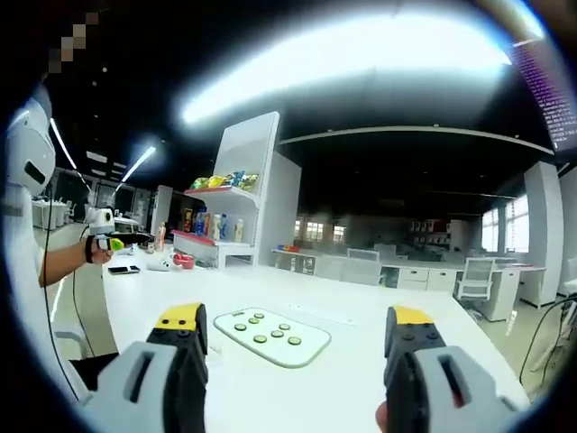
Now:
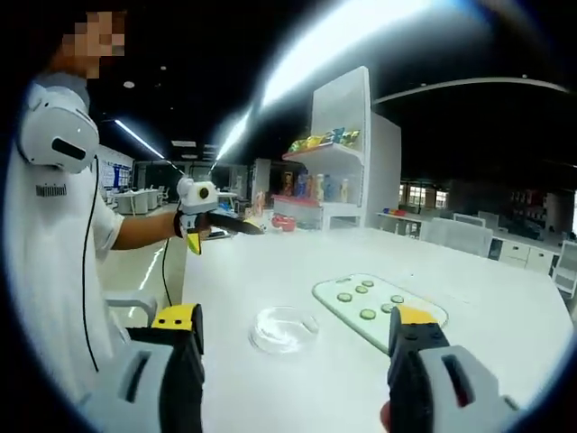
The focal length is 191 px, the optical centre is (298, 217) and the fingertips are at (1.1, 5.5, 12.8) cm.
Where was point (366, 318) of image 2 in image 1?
[259, 342]
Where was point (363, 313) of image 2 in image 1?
[256, 338]
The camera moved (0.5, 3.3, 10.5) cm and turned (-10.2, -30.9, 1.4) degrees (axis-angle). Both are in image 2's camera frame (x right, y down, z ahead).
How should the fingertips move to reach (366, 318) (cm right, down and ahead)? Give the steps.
In image 1: (259, 342)
Lens distortion: too large to triangulate
Depth by eye ≈ 29.3 cm
Right of the camera ≈ 12.2 cm
Down from the camera ≈ 18.3 cm
Offset = (right, down, depth) - fingertips = (12.2, 18.3, 29.3) - (1.1, 5.5, 12.8) = (11.1, 12.8, 16.5) cm
Between the fingers? no
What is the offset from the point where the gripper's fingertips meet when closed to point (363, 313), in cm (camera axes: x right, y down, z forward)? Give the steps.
In image 1: (256, 338)
Lens distortion: too large to triangulate
Depth by eye ≈ 30.6 cm
Right of the camera ≈ 12.1 cm
Down from the camera ≈ 17.8 cm
Offset = (right, down, depth) - fingertips = (12.1, 17.8, 30.6) - (1.1, 5.5, 12.8) = (11.0, 12.3, 17.8) cm
Between the fingers? no
